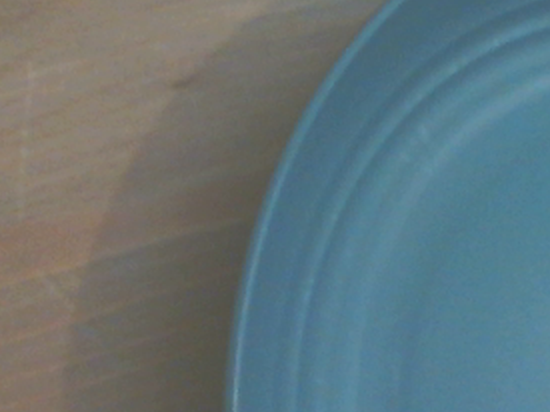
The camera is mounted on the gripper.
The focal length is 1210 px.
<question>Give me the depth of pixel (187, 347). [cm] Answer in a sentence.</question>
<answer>In this image, the depth of pixel (187, 347) is roughly 21.1 centimetres.</answer>
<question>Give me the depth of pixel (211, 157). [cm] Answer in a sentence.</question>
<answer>In this image, the depth of pixel (211, 157) is roughly 21.8 centimetres.</answer>
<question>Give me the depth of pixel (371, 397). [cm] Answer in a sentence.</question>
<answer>In this image, the depth of pixel (371, 397) is roughly 20.9 centimetres.</answer>
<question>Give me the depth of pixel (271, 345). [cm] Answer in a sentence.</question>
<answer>In this image, the depth of pixel (271, 345) is roughly 19.9 centimetres.</answer>
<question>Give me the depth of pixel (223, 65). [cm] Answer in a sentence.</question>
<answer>In this image, the depth of pixel (223, 65) is roughly 22.2 centimetres.</answer>
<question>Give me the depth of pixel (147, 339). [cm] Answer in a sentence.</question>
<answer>In this image, the depth of pixel (147, 339) is roughly 20.9 centimetres.</answer>
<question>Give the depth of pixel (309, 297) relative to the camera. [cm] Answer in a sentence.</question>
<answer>Judging by eye, pixel (309, 297) is 20.6 centimetres from the camera.</answer>
